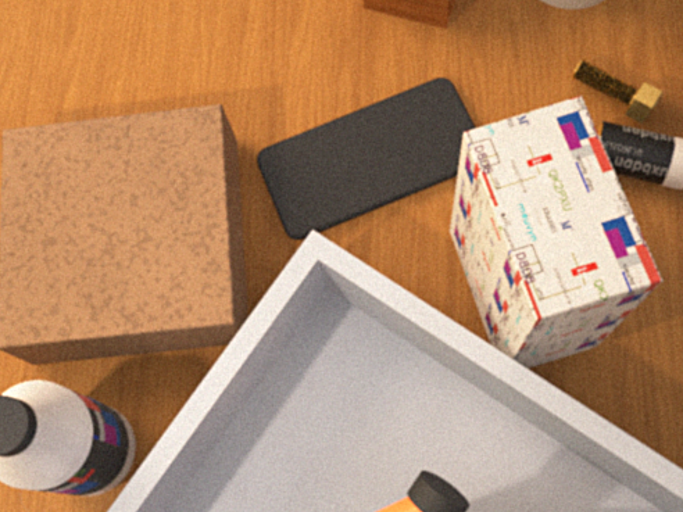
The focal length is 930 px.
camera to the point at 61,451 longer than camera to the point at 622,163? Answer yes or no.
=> No.
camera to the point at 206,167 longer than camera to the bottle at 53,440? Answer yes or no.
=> Yes.
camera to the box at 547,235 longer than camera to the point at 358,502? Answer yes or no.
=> No.
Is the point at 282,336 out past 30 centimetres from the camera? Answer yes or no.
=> Yes.
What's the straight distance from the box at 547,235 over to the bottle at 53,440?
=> 27.9 centimetres.
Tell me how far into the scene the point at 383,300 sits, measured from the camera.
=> 55.2 centimetres.
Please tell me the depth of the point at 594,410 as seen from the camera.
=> 60.0 centimetres.
